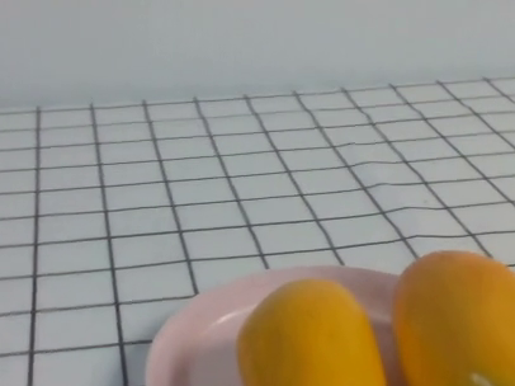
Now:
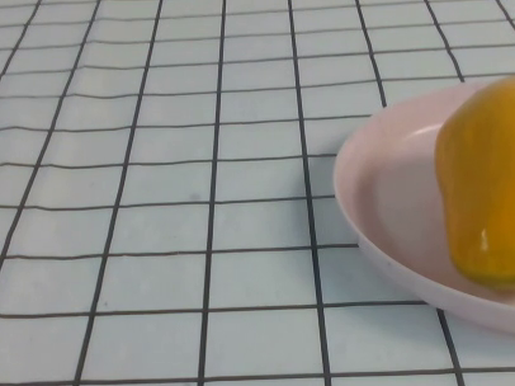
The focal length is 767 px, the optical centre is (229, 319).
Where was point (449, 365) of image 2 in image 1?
out of view
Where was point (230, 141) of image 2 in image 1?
[47, 330]
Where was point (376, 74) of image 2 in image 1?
[185, 254]
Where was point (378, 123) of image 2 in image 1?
[187, 313]
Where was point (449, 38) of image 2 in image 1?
[250, 215]
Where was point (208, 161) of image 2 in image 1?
[25, 354]
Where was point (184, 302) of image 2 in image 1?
out of view
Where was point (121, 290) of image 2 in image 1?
out of view
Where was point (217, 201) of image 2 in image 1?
out of view
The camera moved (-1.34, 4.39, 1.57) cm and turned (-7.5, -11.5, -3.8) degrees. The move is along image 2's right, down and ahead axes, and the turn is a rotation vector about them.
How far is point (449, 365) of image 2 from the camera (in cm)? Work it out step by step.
In image 1: out of view, so can't triangulate
Depth ≈ 29.5 cm
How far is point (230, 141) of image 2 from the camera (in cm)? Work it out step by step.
In image 1: (47, 330)
Lens distortion: small
With the camera's turn undone = (47, 330) rotated by (7.5, 11.5, 3.8) degrees = (207, 223)
Parallax in y = 223 - 141 = 82 px
Pixels from centre = 223 - 319 = -96 px
Depth = (focal length × move down - pixels from centre × move ahead) / parallax = (767 × 4.39 - (-96) × 1.57) / 82 = (3367.13 - (-150.72)) / 82 = 3517.85 / 82 = 42.9 cm
